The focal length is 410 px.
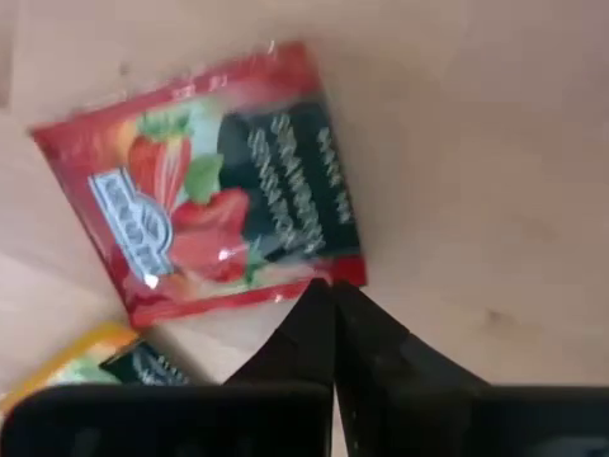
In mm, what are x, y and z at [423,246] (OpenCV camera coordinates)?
(31, 5, 110)

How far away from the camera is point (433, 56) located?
0.091 meters

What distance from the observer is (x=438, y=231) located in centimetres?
10.7

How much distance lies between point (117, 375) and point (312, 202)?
9.0 centimetres

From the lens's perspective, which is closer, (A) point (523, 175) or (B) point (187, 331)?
(A) point (523, 175)

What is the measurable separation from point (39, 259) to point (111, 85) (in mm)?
61

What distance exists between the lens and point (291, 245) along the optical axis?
111 mm

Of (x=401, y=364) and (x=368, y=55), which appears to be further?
(x=368, y=55)

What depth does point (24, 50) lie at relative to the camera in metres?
0.099

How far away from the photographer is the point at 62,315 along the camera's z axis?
5.26 inches

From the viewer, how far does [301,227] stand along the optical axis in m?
0.108

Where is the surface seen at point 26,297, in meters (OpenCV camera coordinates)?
(-0.091, 0.023, 0.132)

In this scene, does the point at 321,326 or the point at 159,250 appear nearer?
the point at 321,326

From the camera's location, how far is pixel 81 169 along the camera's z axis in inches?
4.21

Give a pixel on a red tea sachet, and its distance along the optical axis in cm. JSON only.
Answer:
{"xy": [203, 184], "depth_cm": 10.5}

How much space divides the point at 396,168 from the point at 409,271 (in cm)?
2.9

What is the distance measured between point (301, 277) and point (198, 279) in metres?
0.030

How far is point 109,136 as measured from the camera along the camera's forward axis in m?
0.103
